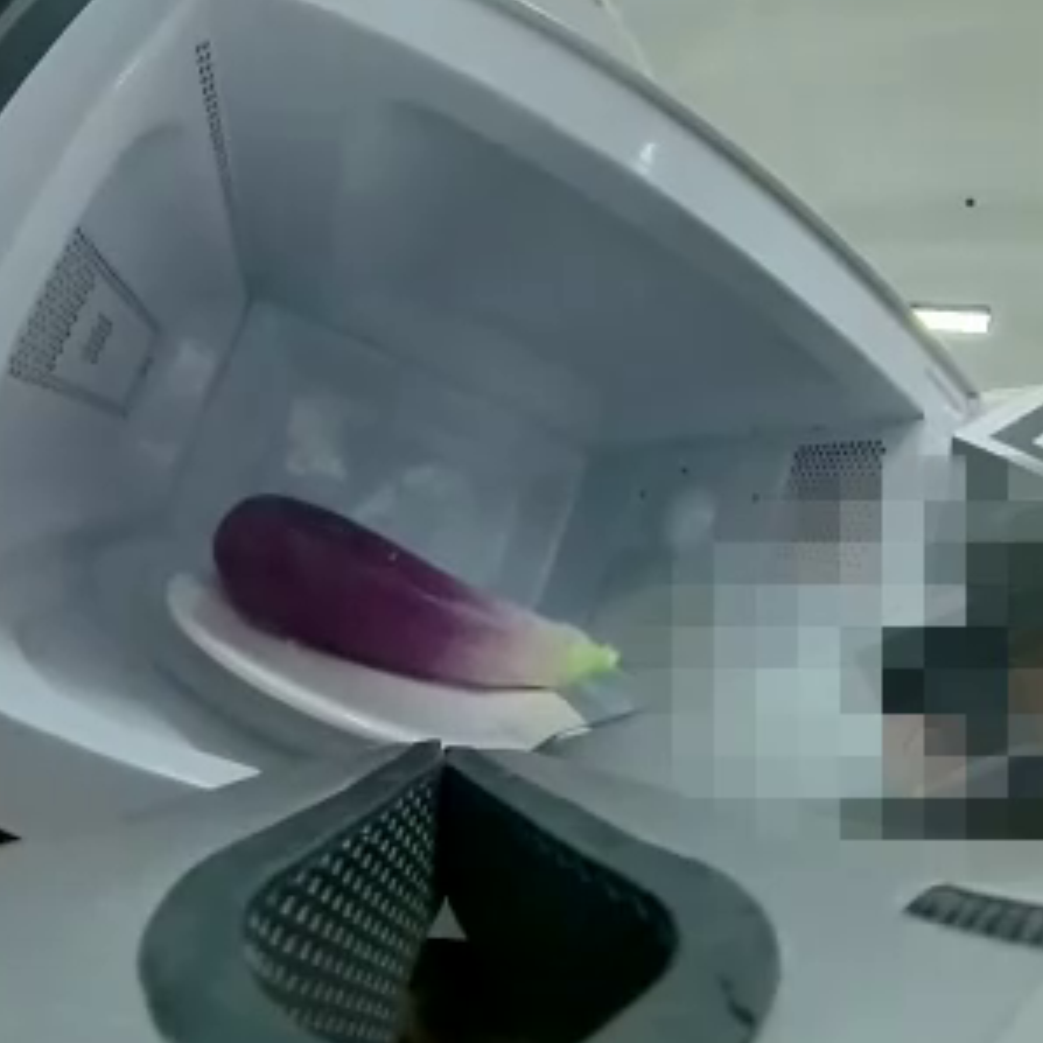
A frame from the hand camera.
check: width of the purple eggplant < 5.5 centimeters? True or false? true
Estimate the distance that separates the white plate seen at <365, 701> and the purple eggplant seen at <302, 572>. approx. 4.3 centimeters
